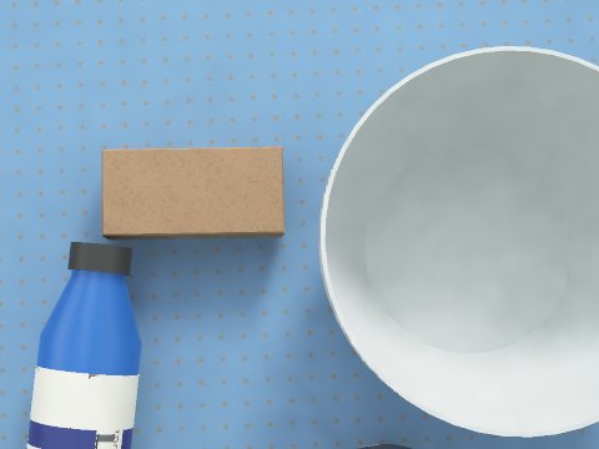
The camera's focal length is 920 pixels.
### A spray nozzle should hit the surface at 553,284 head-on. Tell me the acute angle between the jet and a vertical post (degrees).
0

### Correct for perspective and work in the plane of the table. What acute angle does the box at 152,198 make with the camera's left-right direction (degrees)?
1

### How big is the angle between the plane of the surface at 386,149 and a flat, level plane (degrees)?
59

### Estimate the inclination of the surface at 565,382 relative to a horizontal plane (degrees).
68

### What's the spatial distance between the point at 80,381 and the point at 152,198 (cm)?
9

